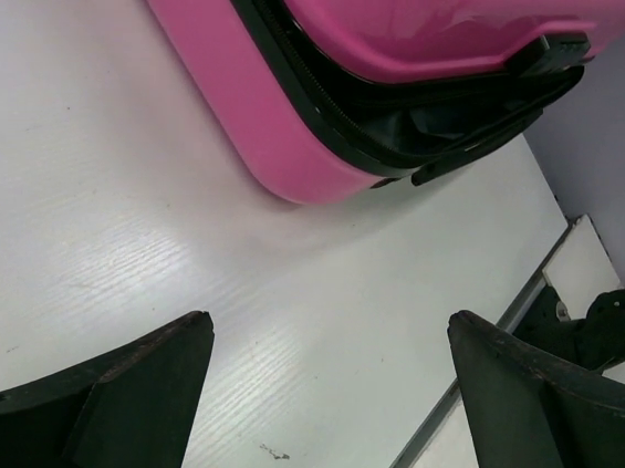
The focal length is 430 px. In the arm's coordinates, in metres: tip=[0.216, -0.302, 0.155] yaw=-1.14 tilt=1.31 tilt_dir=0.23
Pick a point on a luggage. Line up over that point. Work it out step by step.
Luggage: at (350, 124)
Going straight down, the gripper lands at: (191, 367)
Gap right in the picture: about 0.029 m
Gap up in the picture: about 0.114 m
Picture right, in the arm's axes = (cos(yaw), sin(yaw)) = (cos(-1.14), sin(-1.14)) = (0.418, -0.909)
Picture up, in the arm's axes = (-sin(yaw), cos(yaw)) = (0.909, 0.418)
Move = gap right * picture right + gap up * picture up = 0.029 * (0.418, -0.909) + 0.114 * (0.909, 0.418) = (0.116, 0.021) m
New position = tip + move = (0.216, -0.302) + (0.116, 0.021) = (0.332, -0.281) m
Length of the move = sqrt(0.116^2 + 0.021^2) = 0.118 m
Already lined up (within 0.02 m)? 0.118 >= 0.02, so no
